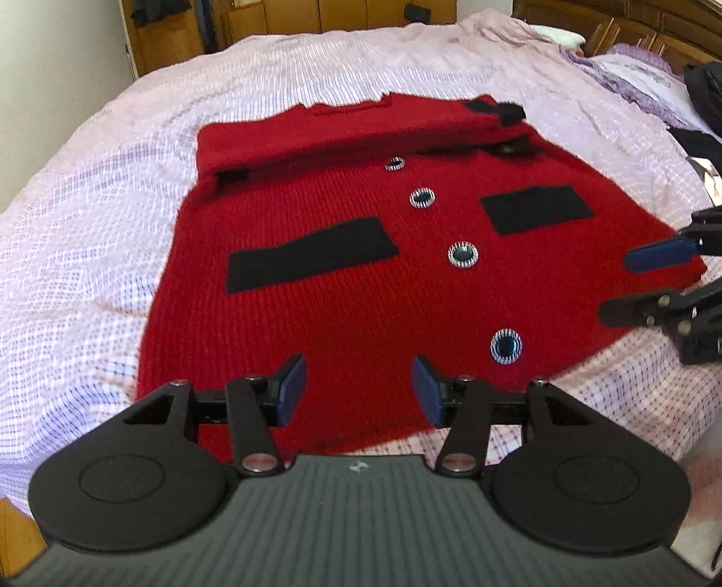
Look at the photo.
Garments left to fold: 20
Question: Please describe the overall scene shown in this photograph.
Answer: A garment with dark rectangular patches and a row of round buttons is laid out on a bed covered with light bedding. Dark gripper parts are visible along the bottom and at the right edge. Wooden furniture can be seen in the background.

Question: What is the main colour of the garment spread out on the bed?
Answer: The garment is mainly red.

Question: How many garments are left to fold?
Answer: 20 garments

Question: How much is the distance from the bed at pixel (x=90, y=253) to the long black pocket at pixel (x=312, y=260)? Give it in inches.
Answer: 9.7

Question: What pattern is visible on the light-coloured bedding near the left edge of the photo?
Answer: Checked

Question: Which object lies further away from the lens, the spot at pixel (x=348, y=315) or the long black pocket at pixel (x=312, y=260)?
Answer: long black pocket at pixel (x=312, y=260)

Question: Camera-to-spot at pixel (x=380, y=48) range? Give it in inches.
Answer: 29.9

